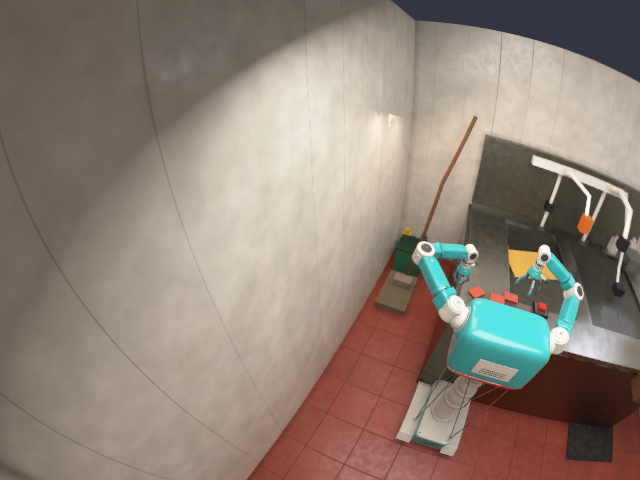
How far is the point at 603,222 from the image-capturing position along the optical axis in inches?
65.89

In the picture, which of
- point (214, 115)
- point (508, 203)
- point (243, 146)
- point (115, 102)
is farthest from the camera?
point (508, 203)

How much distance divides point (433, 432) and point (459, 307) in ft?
3.355

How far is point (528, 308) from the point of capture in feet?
4.417

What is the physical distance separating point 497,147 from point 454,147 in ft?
1.444

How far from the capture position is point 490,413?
5.073ft

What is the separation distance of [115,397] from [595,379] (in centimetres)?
243.4

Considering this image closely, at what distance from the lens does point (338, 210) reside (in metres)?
1.406

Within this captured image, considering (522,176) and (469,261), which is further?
(522,176)

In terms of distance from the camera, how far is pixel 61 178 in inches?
12.37

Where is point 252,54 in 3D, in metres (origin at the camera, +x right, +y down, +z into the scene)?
(-0.182, -0.500, 0.608)

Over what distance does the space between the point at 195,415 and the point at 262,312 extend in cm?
48.4

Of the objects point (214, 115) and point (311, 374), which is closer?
point (214, 115)

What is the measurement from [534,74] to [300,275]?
2.530 meters

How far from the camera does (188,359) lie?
71.0cm

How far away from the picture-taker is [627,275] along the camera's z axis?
1.387 metres

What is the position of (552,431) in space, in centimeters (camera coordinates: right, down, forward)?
(187.8, 154.7, 124.5)

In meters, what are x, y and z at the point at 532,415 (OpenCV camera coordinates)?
(1.718, 1.419, 1.416)

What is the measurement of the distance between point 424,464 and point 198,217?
201.2cm

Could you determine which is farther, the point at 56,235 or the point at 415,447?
the point at 415,447

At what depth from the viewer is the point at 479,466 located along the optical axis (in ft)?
4.023

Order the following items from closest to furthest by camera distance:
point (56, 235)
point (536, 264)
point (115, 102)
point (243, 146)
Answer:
1. point (56, 235)
2. point (115, 102)
3. point (243, 146)
4. point (536, 264)

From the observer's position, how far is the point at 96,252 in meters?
0.412
